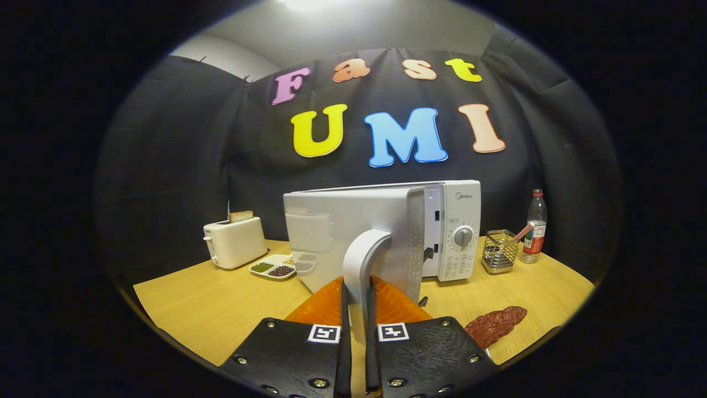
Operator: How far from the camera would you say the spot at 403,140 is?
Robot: about 72.0 cm
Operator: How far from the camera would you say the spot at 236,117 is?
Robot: about 85.2 cm
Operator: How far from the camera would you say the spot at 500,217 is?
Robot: about 57.9 cm
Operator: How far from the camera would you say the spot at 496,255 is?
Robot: about 31.7 cm
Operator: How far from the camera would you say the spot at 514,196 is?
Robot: about 54.1 cm
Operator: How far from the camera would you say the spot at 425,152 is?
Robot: about 69.8 cm
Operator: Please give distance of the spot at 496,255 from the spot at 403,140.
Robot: about 62.1 cm
